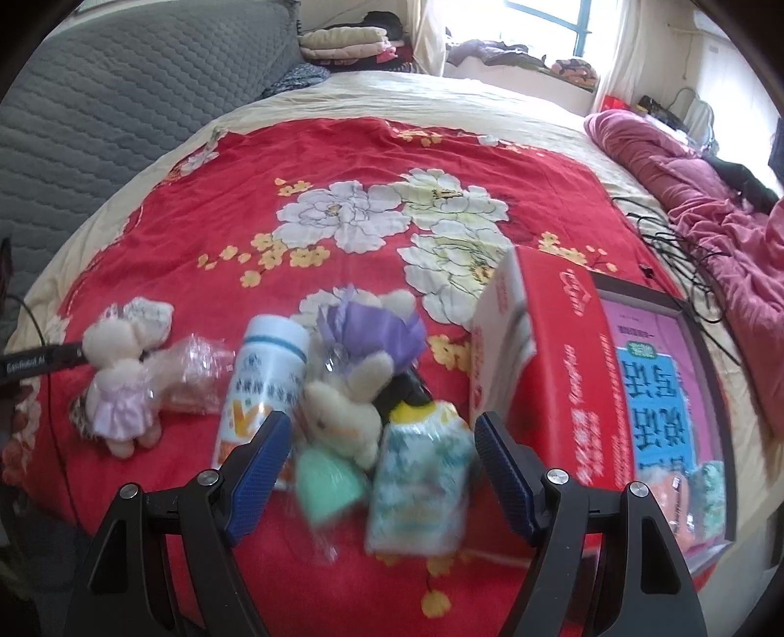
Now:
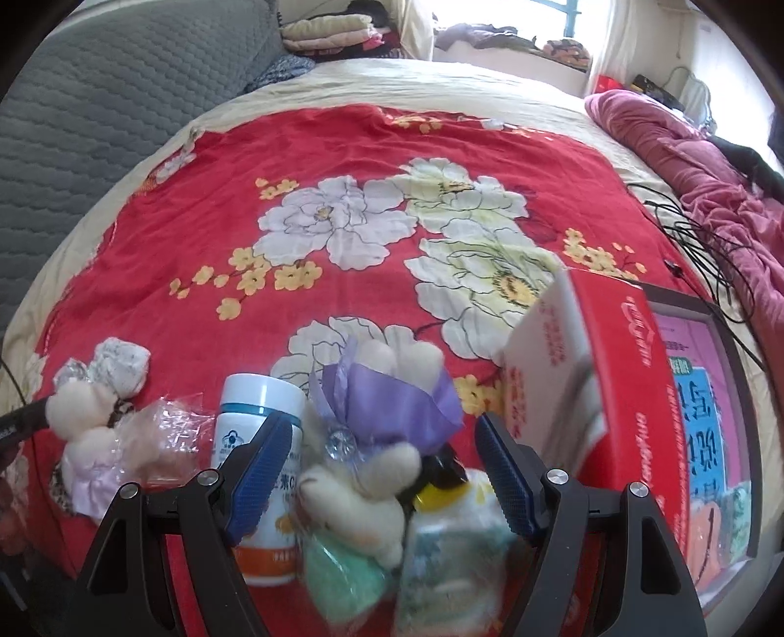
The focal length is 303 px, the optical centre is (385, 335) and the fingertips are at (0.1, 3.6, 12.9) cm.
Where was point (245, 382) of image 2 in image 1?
[264, 322]
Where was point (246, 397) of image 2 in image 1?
[265, 331]
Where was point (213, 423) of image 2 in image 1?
[234, 357]
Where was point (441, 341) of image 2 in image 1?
[421, 308]
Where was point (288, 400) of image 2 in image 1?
[299, 335]
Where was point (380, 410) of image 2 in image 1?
[367, 329]
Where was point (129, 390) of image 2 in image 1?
[155, 340]
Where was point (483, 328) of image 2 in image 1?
[457, 301]
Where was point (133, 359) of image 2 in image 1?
[160, 315]
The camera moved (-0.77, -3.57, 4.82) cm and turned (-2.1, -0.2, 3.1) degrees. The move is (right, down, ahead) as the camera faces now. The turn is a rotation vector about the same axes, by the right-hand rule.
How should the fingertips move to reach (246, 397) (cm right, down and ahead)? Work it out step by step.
Same point in image 1: (265, 331)
Lens distortion: small
Without the rotation = (265, 331) rotated by (2.1, 0.2, -3.1) degrees = (266, 326)
Disparity in y = 326 - 397 = -71 px
Pixels from centre = 326 - 335 = -9 px
Depth = (focal length * move down - pixels from centre * move ahead) / disparity = (303 * (-3.57) - (-9) * 4.82) / (-71) = (-1081.71 - (-43.38)) / (-71) = -1038.33 / (-71) = 14.6 cm
Right of the camera: about -7.4 cm
Down from the camera: about 3.3 cm
Offset = (right, down, depth) - fingertips = (-7.4, 3.3, 14.6) - (0.1, 3.6, 12.9) = (-7.5, -0.3, 1.7) cm
Between the fingers? no
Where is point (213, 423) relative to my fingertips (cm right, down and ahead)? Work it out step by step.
Same point in image 1: (234, 357)
Lens distortion: too large to triangulate
Depth: about 15.1 cm
Right of the camera: about -10.0 cm
Down from the camera: about 5.2 cm
Offset = (right, down, depth) - fingertips = (-10.0, 5.2, 15.1) - (0.1, 3.6, 12.9) = (-10.1, 1.6, 2.2) cm
Between the fingers? no
